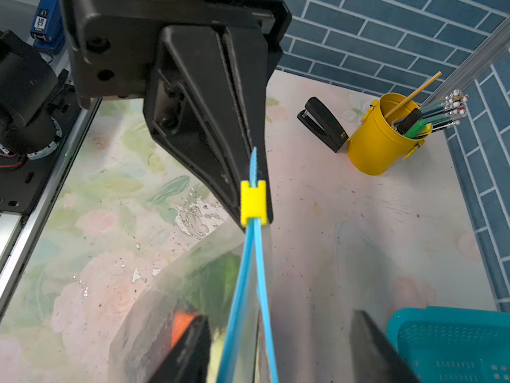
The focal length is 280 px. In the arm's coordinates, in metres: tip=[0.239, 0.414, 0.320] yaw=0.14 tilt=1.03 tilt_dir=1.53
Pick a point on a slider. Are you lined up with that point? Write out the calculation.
Slider: pixel (253, 204)
Spot straight below the gripper: (201, 341)
Offset right in the image ≈ -0.010 m (measured parallel to the ground, though from here the point appears right of the landing spot)
Offset up in the image ≈ 0.036 m
Image right, in the arm's axes = (cos(yaw), sin(yaw)) = (cos(0.14), sin(0.14)) = (0.990, 0.140)
Image up, in the arm's axes = (-sin(yaw), cos(yaw)) = (-0.140, 0.990)
Move = offset right × image right + offset up × image up = -0.010 × (0.990, 0.140) + 0.036 × (-0.140, 0.990) = (-0.015, 0.034) m
Goal = tip + move = (0.239, 0.414) + (-0.015, 0.034) = (0.224, 0.448) m
Distance to move = √((-0.015)² + 0.034²) = 0.037 m
Lined up (within 0.02 m)? 0.037 ≥ 0.02, so no
